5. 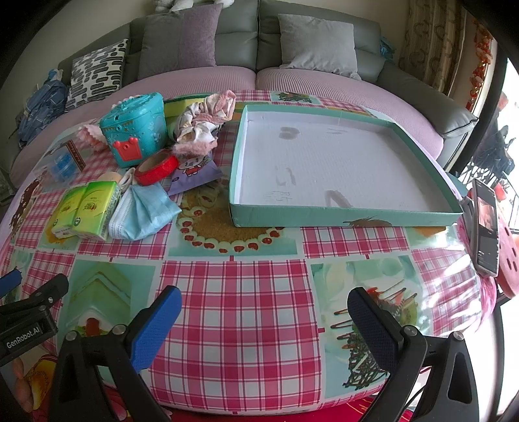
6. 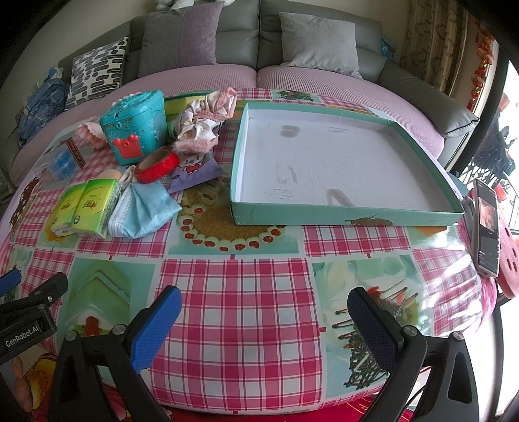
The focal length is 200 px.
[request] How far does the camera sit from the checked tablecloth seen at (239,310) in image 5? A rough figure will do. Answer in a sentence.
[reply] Relative to the camera, the checked tablecloth seen at (239,310) in image 5 sits at a depth of 13 cm.
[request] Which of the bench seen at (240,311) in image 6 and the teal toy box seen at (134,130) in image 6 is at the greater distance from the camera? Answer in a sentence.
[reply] Checking the bench seen at (240,311) in image 6 against the teal toy box seen at (134,130) in image 6, the farther from the camera turns out to be the teal toy box.
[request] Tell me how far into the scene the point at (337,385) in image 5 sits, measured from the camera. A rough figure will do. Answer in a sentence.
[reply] The camera's distance to the point at (337,385) in image 5 comes out to 10 cm.
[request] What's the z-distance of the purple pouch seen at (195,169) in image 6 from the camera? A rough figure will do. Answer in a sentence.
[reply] Seen from the camera, the purple pouch seen at (195,169) in image 6 lies at a depth of 20 cm.
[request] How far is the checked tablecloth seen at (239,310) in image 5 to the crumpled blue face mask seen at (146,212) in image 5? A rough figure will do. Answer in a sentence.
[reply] The estimated distance from the crumpled blue face mask seen at (146,212) in image 5 to the checked tablecloth seen at (239,310) in image 5 is 12 cm.
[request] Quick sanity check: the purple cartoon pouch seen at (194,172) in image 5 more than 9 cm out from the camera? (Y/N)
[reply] Y
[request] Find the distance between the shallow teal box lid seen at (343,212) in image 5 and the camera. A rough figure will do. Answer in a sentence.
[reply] As far as I can tell, the shallow teal box lid seen at (343,212) in image 5 is 16 cm from the camera.
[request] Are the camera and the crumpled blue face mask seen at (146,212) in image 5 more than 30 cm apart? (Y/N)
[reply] N
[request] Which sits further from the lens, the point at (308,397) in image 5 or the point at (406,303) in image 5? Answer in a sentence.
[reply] Of the point at (406,303) in image 5 and the point at (308,397) in image 5, the camera is farther from the point at (406,303) in image 5.
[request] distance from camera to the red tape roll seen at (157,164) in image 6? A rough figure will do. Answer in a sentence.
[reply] The range from the camera to the red tape roll seen at (157,164) in image 6 is 19 cm.
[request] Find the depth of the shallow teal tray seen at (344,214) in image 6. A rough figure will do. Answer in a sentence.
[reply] The shallow teal tray seen at (344,214) in image 6 has a depth from the camera of 16 cm.
